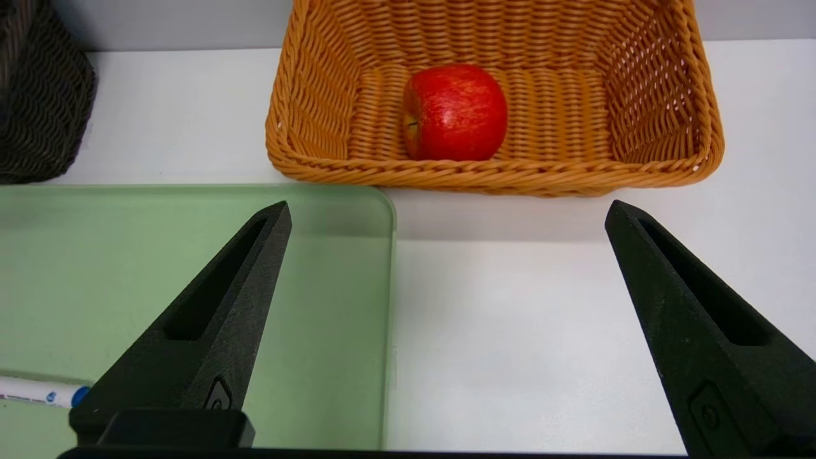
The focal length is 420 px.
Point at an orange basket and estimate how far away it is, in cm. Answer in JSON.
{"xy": [596, 64], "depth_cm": 37.0}
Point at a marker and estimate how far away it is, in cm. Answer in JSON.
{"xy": [46, 393], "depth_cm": 29.7}
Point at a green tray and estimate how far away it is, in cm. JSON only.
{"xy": [106, 246], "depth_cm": 35.3}
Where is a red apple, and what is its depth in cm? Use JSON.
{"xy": [454, 120], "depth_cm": 27.8}
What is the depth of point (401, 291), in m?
0.324
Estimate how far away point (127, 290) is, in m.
0.337
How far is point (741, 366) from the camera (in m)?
0.067
